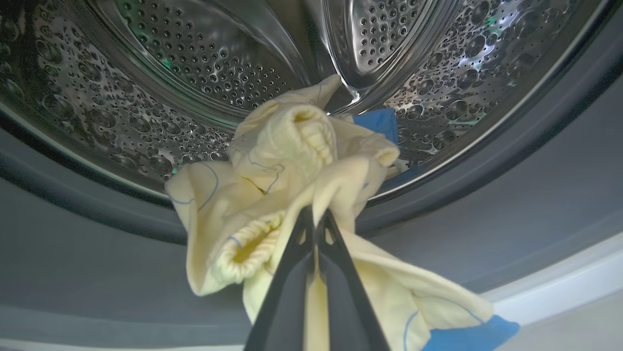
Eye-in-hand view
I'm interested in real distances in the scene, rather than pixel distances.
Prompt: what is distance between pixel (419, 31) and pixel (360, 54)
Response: roughly 2.9 in

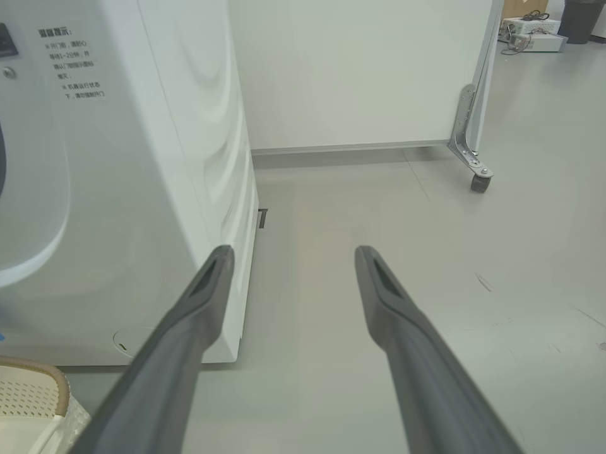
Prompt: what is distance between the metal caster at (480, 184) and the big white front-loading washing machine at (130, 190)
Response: roughly 28.4 in

